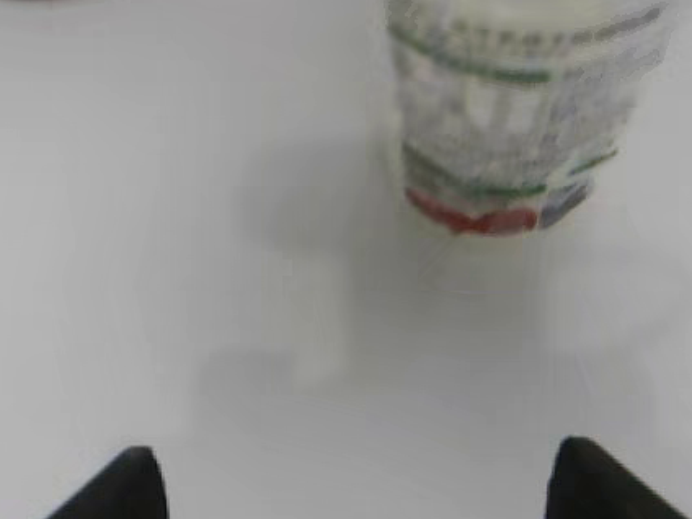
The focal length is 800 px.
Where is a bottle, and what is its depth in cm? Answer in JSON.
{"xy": [521, 115], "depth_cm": 11.8}
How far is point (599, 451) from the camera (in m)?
0.113
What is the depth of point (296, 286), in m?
0.188
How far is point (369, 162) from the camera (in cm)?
19.3
